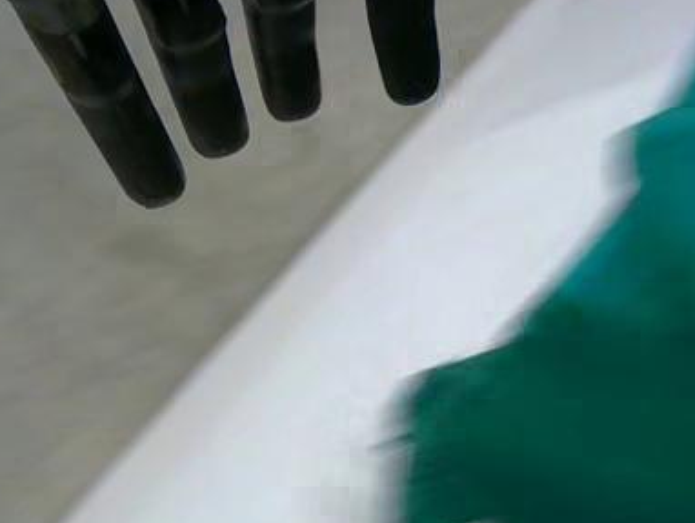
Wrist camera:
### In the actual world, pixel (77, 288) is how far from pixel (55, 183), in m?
Roughly 0.084 meters.

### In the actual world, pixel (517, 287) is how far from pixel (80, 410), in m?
Roughly 0.416 meters.

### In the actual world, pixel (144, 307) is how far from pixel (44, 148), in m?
Roughly 0.145 meters.

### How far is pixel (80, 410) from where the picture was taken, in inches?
The depth is 22.8 inches.

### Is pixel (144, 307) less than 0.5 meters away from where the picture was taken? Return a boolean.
False

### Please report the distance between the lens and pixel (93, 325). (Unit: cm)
58.9 centimeters, roughly.

